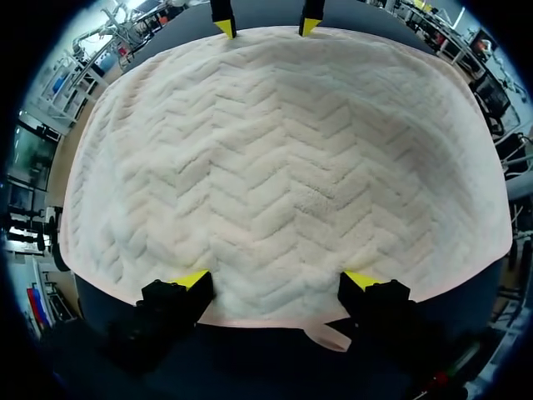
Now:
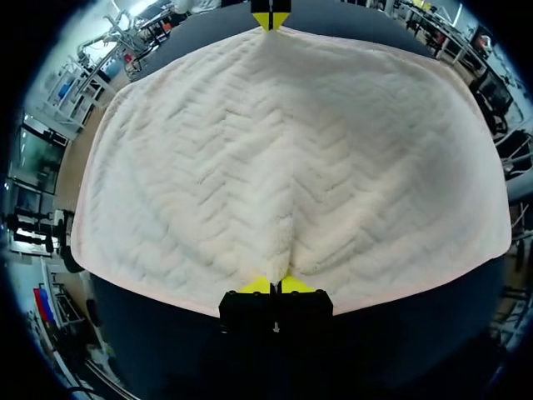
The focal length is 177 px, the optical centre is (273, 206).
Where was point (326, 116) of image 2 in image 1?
[326, 103]
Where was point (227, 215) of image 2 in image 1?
[209, 209]
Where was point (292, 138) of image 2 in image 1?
[289, 124]
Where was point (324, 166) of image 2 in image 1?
[325, 156]
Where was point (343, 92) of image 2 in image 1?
[345, 80]
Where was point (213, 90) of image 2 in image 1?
[204, 76]
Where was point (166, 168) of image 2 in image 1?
[147, 158]
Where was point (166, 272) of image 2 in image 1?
[143, 275]
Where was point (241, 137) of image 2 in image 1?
[231, 123]
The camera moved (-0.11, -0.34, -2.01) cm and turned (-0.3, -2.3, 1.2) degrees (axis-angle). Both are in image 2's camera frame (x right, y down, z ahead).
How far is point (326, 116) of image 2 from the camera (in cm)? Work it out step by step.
Same point in image 1: (326, 103)
Lens distortion: too large to triangulate
Estimated depth ~ 13.2 cm
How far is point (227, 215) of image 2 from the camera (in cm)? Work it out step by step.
Same point in image 1: (209, 209)
Lens distortion: small
Corrected for the turn = (209, 209) rotated by (0.3, 2.3, -1.2) degrees = (217, 209)
Parallax in x = 217 - 227 = -10 px
Pixels from centre = 217 - 273 = -56 px
Depth = (focal length * move right - pixels from centre * move ahead) / parallax = (177 * (-0.11) - (-56) * (-2.01)) / (-10) = (-19.47 - 112.56) / (-10) = -132.03 / (-10) = 13.2 cm
